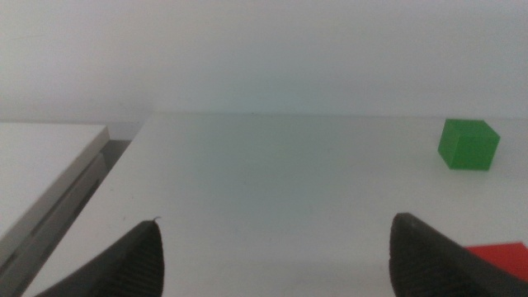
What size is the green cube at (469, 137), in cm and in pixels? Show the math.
True span ≈ 6.7 cm
Edges: (468, 169), (470, 119)
Span in pixels = sqrt((470 - 468)^2 + (169 - 119)^2) = 50 px
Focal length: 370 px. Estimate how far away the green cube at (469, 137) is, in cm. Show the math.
Depth = focal length * true span / span in pixels = 370 * 6.7 / 50 = 49.6 cm
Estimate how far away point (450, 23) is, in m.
0.57
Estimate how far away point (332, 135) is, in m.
0.56
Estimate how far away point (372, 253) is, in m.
0.35
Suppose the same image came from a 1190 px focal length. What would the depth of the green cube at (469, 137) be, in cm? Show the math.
Depth = focal length * true span / span in pixels = 1190 * 6.7 / 50 = 159.5 cm
